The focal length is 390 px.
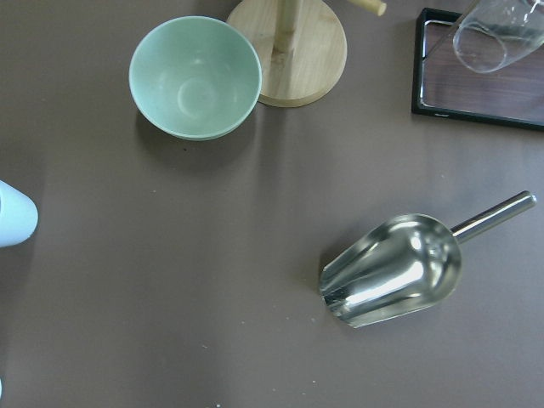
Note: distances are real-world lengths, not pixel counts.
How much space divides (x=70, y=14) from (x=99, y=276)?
31.1 centimetres

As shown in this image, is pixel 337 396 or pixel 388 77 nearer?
pixel 337 396

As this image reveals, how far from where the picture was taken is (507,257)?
1.480 ft

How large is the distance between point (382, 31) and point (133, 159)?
339 millimetres

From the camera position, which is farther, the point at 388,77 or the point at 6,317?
the point at 388,77

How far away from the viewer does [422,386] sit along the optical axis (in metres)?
0.422

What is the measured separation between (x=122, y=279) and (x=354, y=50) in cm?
37.9

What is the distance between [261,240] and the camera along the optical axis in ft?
1.430

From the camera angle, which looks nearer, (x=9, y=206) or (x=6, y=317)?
(x=9, y=206)

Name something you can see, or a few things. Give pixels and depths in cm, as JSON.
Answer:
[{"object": "metal scoop", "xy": [391, 269], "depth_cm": 41.0}]

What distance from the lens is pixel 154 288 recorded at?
42.0 cm

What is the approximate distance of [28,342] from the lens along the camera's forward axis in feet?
1.323

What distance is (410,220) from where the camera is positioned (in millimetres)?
412

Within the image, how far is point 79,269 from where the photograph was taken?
41.8 centimetres

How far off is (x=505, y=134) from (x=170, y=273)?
427 mm

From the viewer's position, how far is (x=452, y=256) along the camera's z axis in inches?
15.89

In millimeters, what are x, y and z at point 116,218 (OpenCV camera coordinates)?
(-171, 17, 430)

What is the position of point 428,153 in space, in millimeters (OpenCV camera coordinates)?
(184, -58, 466)
